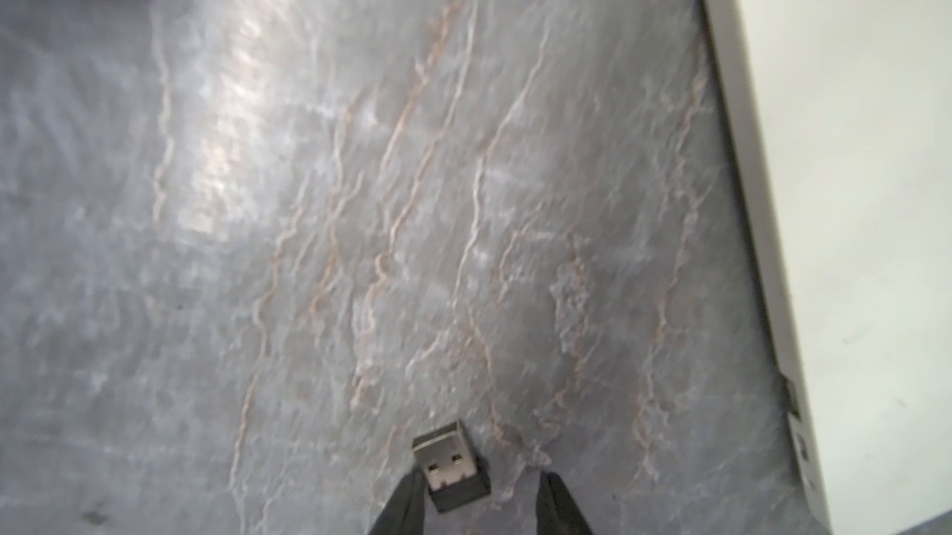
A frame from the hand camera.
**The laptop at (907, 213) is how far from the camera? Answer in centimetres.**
About 7.2 cm.

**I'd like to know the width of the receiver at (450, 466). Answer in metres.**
0.014 m or so.

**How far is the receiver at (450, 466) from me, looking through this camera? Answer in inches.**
I'd estimate 3.7 in.

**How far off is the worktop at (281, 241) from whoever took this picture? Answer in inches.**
Looks like 3.0 in.

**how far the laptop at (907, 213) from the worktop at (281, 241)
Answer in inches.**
I'd say 4.7 in.

